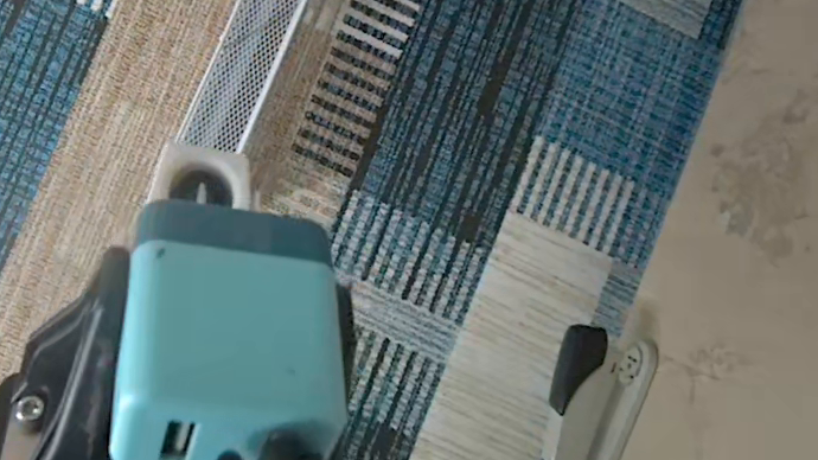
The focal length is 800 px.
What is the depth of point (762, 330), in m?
0.506
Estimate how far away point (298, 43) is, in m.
0.730
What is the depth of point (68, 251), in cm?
70.2
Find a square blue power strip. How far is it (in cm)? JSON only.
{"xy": [234, 307], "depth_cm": 14.0}
